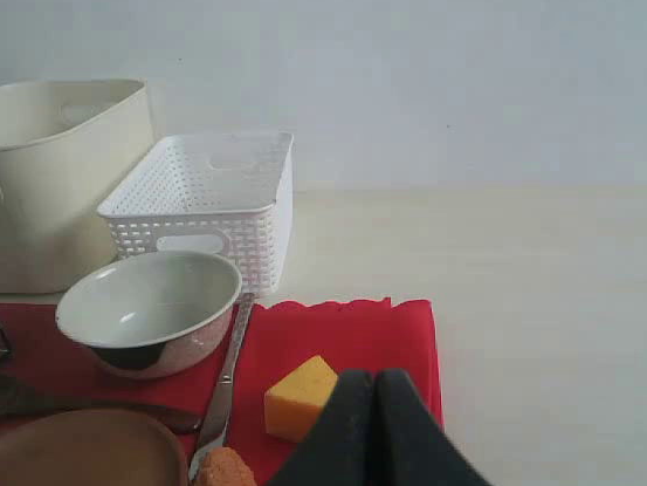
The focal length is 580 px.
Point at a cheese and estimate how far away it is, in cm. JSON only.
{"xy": [300, 397], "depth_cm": 34.1}
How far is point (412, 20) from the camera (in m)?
0.616
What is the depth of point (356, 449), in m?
0.085
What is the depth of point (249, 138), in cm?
64.8
